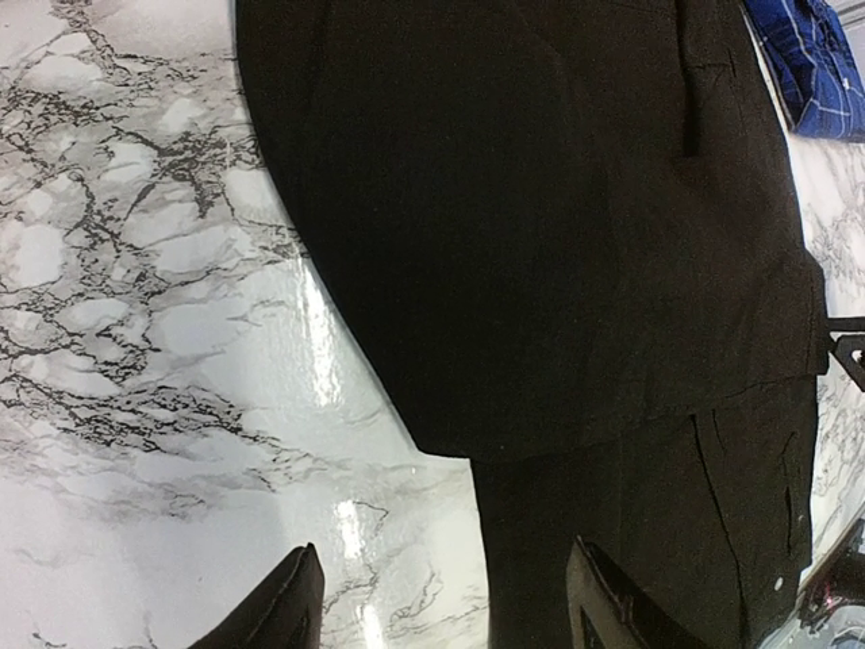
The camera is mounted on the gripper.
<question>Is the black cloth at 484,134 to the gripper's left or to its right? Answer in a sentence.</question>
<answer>In the photo, the black cloth at 484,134 is found to the right of the gripper.</answer>
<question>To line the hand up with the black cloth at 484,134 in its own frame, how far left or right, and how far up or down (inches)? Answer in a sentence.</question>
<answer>It's 0.6 inches right and 3.5 inches up in the gripper's frame.</answer>
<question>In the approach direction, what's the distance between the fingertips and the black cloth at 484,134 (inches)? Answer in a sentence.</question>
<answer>Along the tool axis, the black cloth at 484,134 sits beyond the tool tip by 4.2 inches.</answer>
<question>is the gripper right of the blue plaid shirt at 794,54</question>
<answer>no</answer>
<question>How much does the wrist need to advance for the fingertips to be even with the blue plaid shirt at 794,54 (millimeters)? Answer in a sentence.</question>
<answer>The remaining forward travel before the fingers are even with the blue plaid shirt at 794,54 is 263 millimeters.</answer>
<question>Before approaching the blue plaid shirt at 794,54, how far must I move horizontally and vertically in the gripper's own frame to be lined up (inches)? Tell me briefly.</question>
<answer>Move the gripper 11.5 inches right and 7.6 inches up.</answer>
